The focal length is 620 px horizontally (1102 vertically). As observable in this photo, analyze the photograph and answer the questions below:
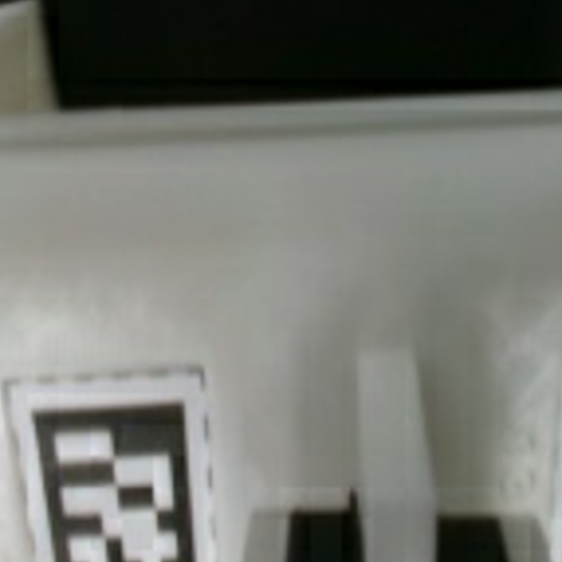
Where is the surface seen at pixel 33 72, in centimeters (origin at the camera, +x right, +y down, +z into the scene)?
(-5.1, -2.5, 13.5)

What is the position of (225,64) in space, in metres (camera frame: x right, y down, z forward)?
(-0.012, -0.027, 0.138)

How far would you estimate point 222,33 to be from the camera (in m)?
0.137

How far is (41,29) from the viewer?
139 mm

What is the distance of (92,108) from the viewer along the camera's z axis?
0.143 metres

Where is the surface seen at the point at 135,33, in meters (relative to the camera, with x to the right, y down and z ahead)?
(-0.031, -0.030, 0.138)

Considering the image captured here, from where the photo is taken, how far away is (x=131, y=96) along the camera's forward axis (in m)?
0.142

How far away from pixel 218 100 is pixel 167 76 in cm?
1.1

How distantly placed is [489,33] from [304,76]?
0.136 feet

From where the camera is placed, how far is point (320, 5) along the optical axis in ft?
0.440

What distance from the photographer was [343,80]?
5.41 inches

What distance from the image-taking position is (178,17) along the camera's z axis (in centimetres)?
13.7

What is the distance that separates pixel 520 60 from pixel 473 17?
0.040ft

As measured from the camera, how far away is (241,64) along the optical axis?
138 millimetres

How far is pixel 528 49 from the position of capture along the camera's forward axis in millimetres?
133
